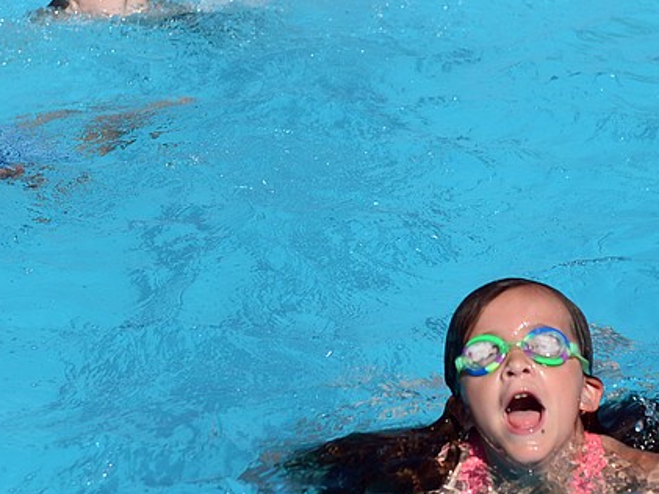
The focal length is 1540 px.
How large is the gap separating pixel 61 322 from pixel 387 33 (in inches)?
139

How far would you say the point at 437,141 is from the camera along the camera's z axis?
18.5 ft

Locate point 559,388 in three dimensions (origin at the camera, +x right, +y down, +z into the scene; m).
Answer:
(0.38, 0.23, 2.57)

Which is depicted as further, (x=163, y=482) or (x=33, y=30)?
(x=33, y=30)

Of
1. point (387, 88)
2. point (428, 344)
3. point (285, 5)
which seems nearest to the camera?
point (428, 344)

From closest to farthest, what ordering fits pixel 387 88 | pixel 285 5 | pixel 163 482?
pixel 163 482, pixel 387 88, pixel 285 5

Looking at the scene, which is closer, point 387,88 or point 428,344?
point 428,344

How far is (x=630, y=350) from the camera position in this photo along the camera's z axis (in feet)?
12.8

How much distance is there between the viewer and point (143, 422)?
351 cm

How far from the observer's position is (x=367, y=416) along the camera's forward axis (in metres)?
3.48

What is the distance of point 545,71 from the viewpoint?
6534 mm

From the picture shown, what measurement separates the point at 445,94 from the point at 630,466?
3.59m

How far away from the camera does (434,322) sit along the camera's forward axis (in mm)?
4087

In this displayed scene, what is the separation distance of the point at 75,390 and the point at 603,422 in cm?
129

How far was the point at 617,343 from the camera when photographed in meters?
3.94

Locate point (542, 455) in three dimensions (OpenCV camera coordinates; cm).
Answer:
(36, 36, 265)

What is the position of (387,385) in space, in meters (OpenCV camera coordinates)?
(0.14, 0.32, 3.68)

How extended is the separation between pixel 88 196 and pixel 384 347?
145cm

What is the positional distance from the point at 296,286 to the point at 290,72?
2.37 m

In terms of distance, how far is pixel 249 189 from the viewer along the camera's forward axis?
5.04 metres

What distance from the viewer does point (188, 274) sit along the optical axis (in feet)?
14.4

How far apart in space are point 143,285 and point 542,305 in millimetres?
1927
